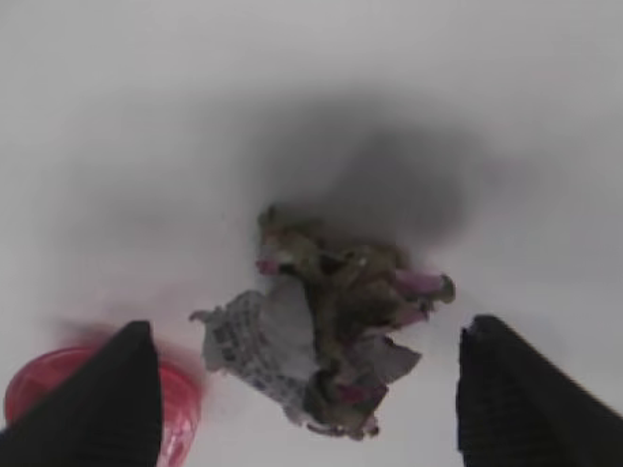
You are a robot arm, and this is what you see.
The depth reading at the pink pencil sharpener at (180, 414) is 0.157 m.
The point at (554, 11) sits 0.116 m from the camera.
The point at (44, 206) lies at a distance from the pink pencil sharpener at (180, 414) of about 0.057 m.
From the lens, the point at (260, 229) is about 0.144 m away.
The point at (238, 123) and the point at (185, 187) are 0.020 m apart.
